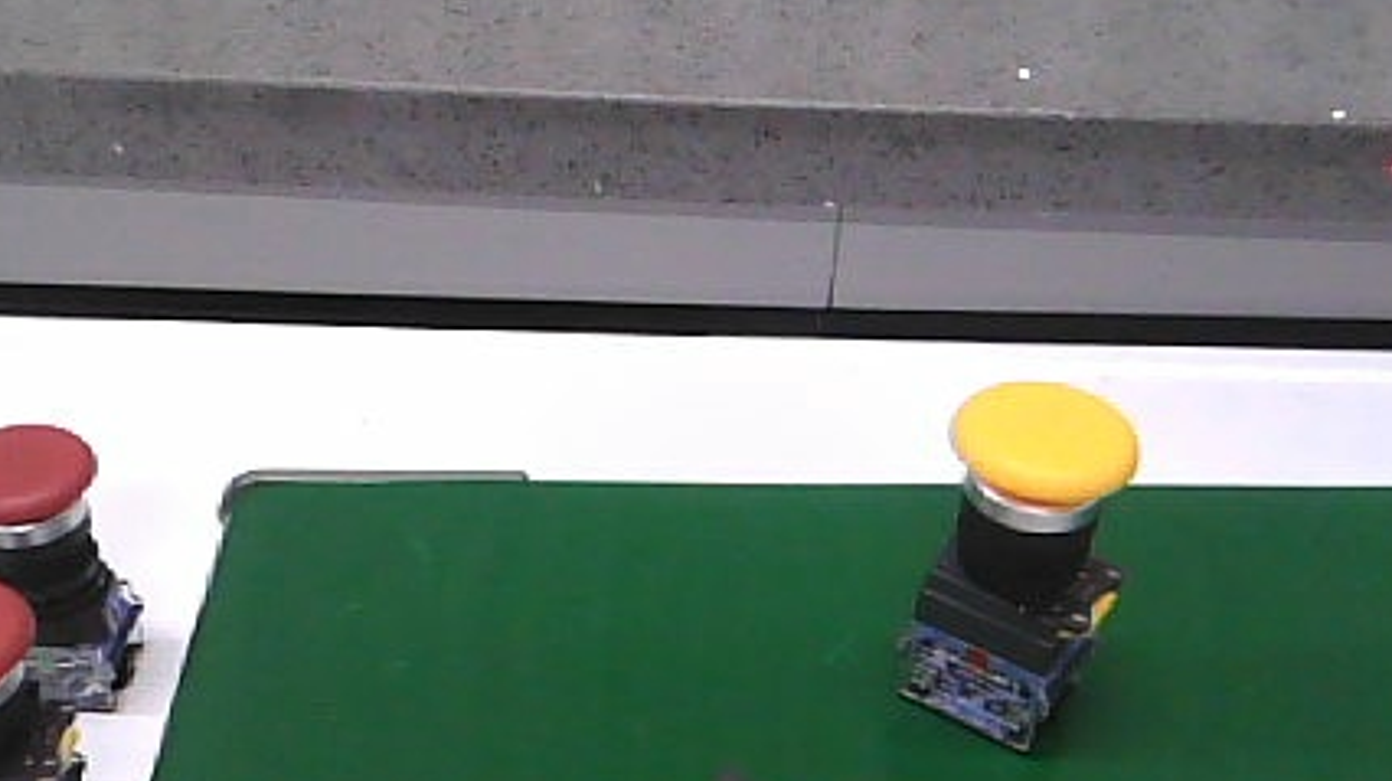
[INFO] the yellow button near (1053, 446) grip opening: 3.5 centimeters
